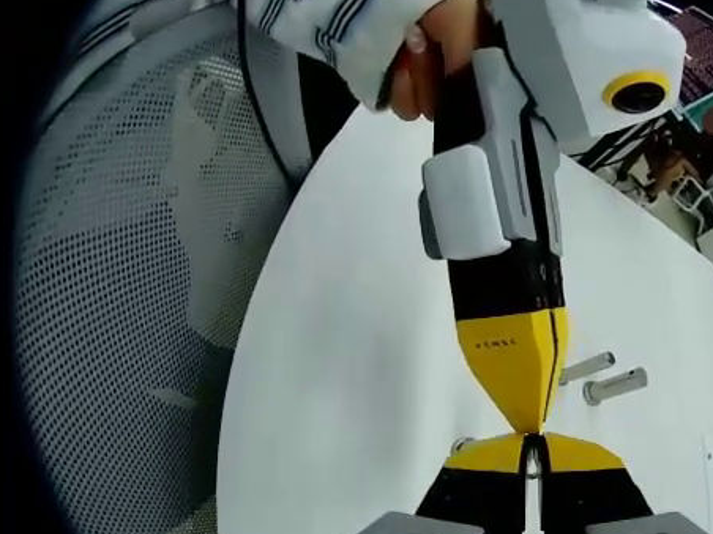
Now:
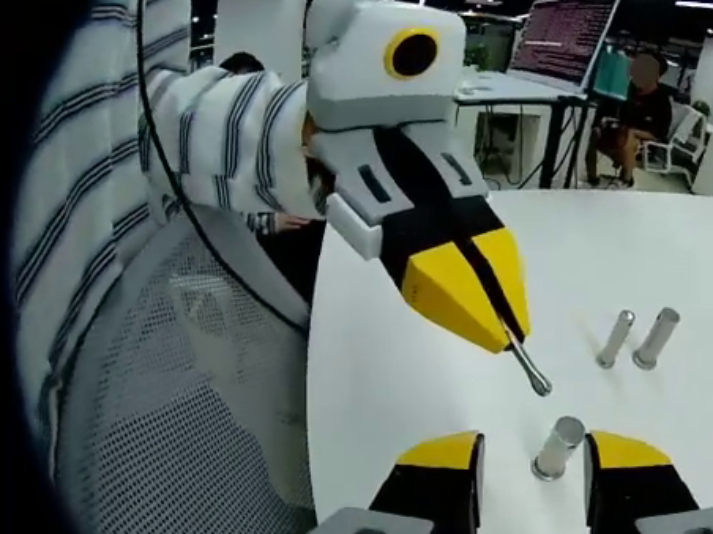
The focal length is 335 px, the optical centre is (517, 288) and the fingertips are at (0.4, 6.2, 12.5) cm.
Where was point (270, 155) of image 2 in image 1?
[366, 6]
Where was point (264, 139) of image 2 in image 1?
out of view
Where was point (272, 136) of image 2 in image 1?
out of view
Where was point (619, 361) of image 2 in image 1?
[571, 384]
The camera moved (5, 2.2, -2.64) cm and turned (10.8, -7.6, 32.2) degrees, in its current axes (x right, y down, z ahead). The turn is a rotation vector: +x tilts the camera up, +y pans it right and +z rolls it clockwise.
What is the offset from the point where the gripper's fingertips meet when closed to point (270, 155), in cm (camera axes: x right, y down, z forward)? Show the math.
Match in image 1: (366, 6)
Lens distortion: too large to triangulate
Depth ≈ 15.4 cm
Right of the camera ≈ -15.4 cm
Down from the camera ≈ -8.3 cm
Offset = (right, down, depth) − fingertips = (-15.4, -8.3, 15.4) − (0.4, 6.2, 12.5) = (-15.8, -14.5, 2.9) cm
Would the fingertips close on that exact spot? no
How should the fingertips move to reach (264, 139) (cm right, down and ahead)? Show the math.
Match in image 1: out of view, so can't triangulate
Depth ≈ 15.0 cm
Right of the camera ≈ -16.0 cm
Down from the camera ≈ -9.4 cm
Offset = (right, down, depth) − fingertips = (-16.0, -9.4, 15.0) − (0.4, 6.2, 12.5) = (-16.4, -15.6, 2.5) cm
Would the fingertips close on that exact spot? no
